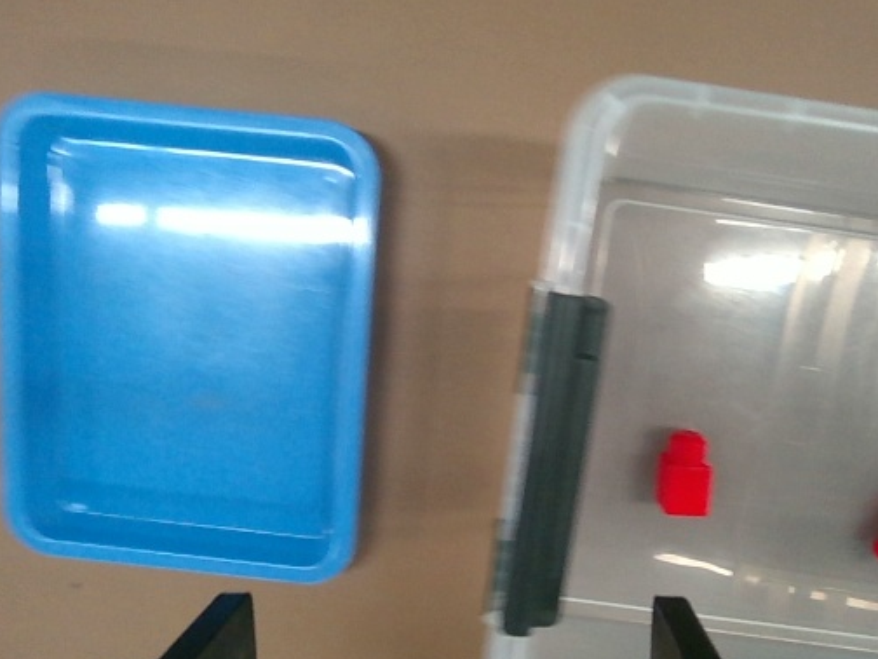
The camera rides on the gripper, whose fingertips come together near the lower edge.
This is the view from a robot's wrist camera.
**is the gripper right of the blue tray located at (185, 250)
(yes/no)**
yes

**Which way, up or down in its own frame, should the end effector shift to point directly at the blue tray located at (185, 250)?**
up

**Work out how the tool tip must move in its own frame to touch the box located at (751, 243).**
0.193 m to the right, then 0.132 m up, then 0.329 m forward

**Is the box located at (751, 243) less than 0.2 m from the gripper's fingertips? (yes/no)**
no

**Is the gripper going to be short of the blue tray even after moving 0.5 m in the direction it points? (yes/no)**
no

